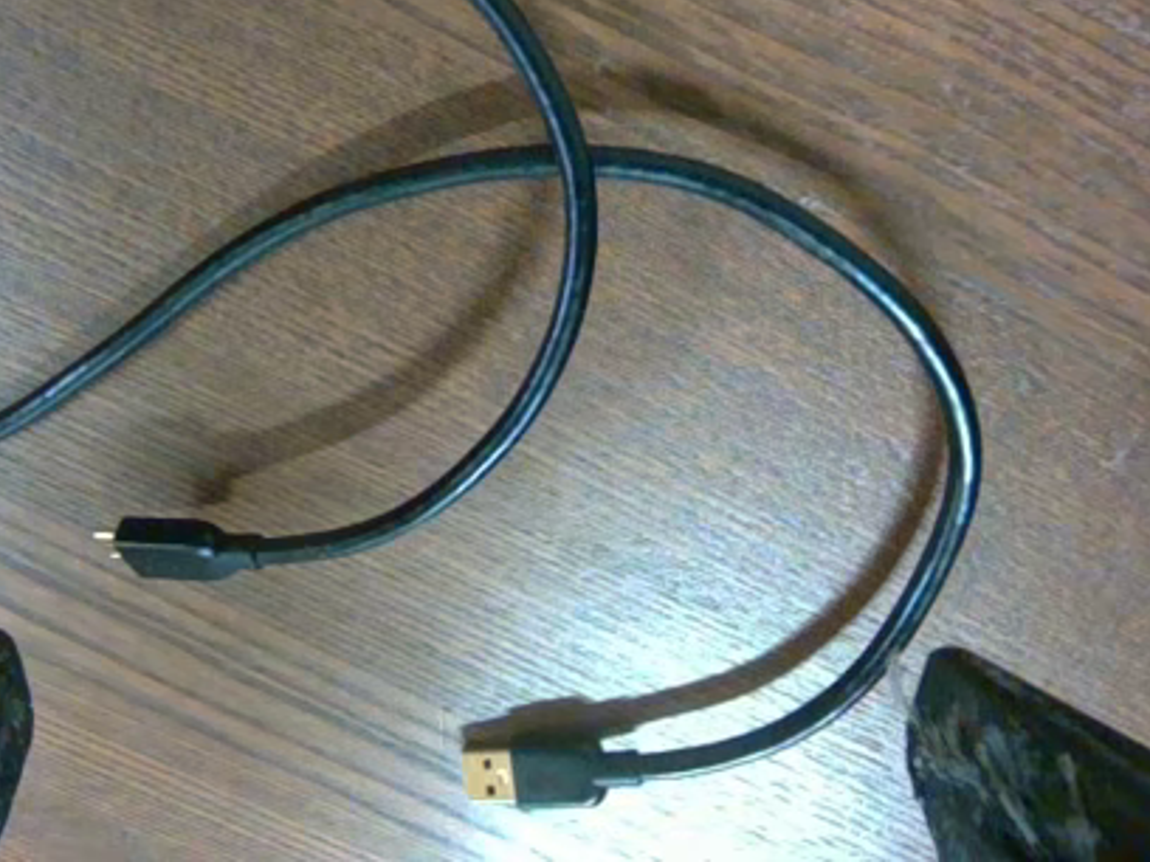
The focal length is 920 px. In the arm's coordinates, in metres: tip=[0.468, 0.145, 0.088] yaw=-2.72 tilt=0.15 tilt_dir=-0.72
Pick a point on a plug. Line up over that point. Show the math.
Plug: pixel (167, 547)
Where the gripper would land: (506, 406)
Gap right in the picture ≈ -0.067 m
Gap up in the picture ≈ -0.029 m
Picture right, in the arm's axes = (cos(yaw), sin(yaw)) = (cos(-2.72), sin(-2.72)) = (-0.912, -0.409)
Picture up, in the arm's axes = (-sin(yaw), cos(yaw)) = (0.409, -0.912)
Move = gap right × picture right + gap up × picture up = -0.067 × (-0.912, -0.409) + (-0.029) × (0.409, -0.912) = (0.049, 0.054) m
New position = tip + move = (0.468, 0.145) + (0.049, 0.054) = (0.517, 0.199) m
Distance to move = √(0.049² + 0.054²) = 0.073 m
Lined up before moving (within 0.02 m)? 0.073 ≥ 0.02, so no
